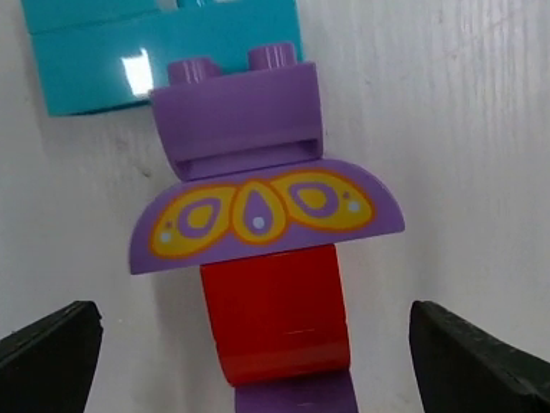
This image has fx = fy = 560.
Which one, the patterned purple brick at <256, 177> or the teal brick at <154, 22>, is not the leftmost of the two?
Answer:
The patterned purple brick
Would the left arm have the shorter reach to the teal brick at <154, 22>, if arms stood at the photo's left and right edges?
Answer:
Yes
